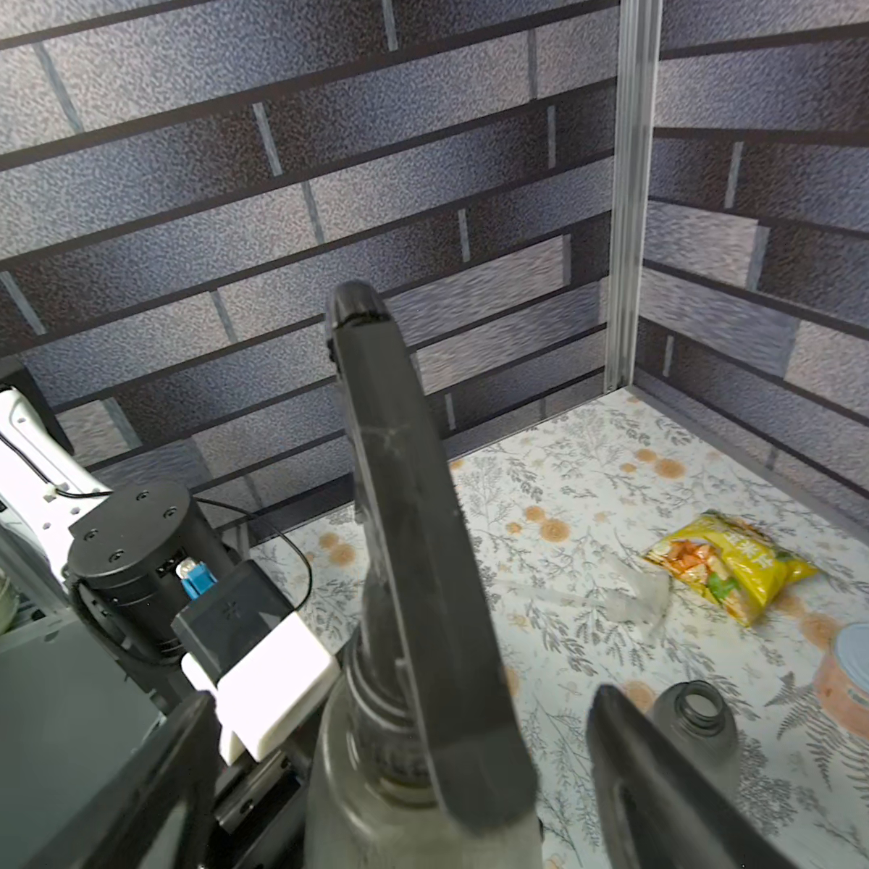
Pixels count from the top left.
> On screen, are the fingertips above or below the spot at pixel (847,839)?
above
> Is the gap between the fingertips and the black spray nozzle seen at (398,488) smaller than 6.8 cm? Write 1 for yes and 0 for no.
1
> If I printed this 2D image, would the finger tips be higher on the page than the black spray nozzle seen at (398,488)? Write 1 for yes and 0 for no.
0
